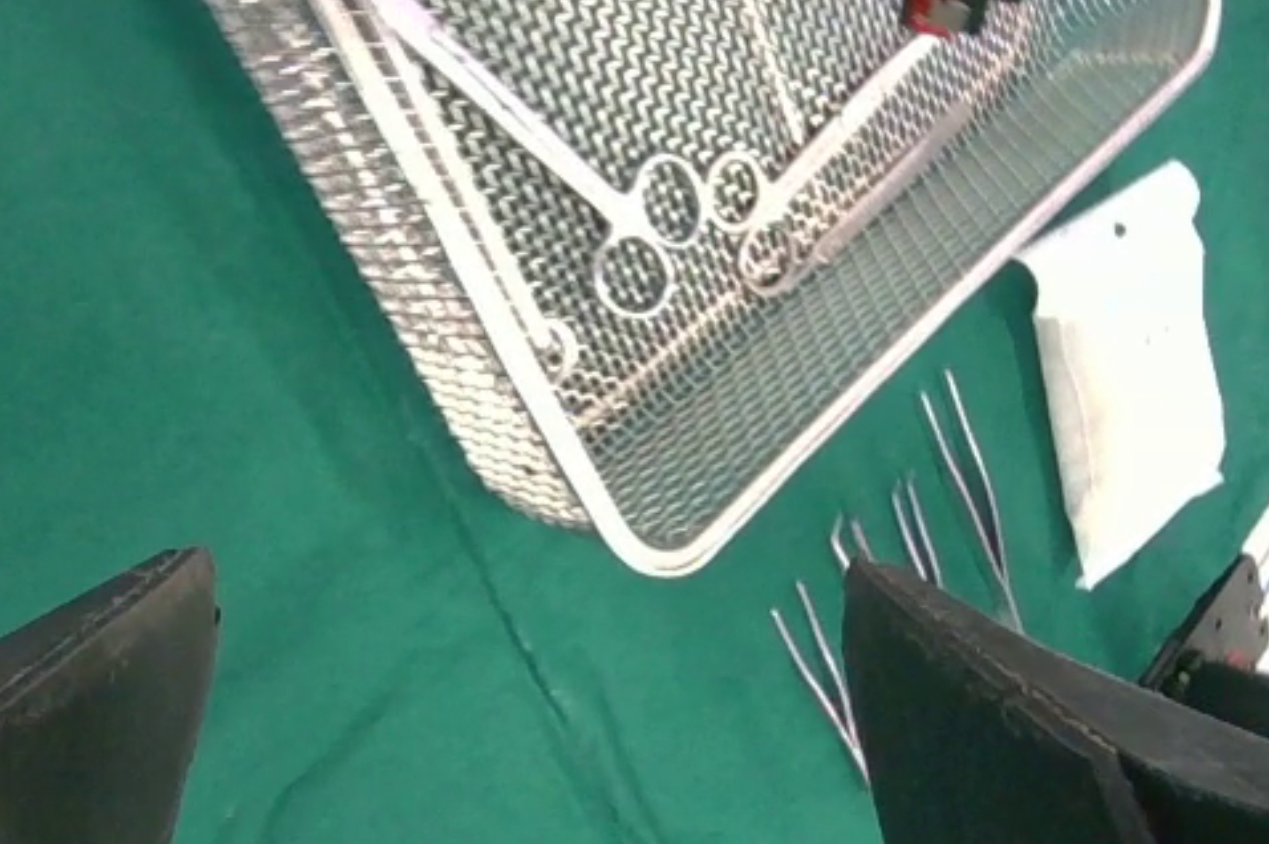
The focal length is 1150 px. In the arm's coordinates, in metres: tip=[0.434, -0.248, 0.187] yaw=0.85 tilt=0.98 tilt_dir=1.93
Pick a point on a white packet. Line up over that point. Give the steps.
White packet: pixel (1134, 396)
Going straight down, the gripper lands at: (149, 481)
Gap right in the image ≈ 0.412 m
Gap up in the image ≈ 0.019 m
Image right, in the arm's axes = (cos(yaw), sin(yaw)) = (cos(0.85), sin(0.85)) = (0.660, 0.751)
Image up, in the arm's axes = (-sin(yaw), cos(yaw)) = (-0.751, 0.660)
Move = gap right × image right + gap up × image up = 0.412 × (0.660, 0.751) + 0.019 × (-0.751, 0.660) = (0.258, 0.322) m
New position = tip + move = (0.434, -0.248) + (0.258, 0.322) = (0.692, 0.074) m
Length of the move = √(0.258² + 0.322²) = 0.413 m
Already lined up (within 0.02 m)? 0.413 ≥ 0.02, so no
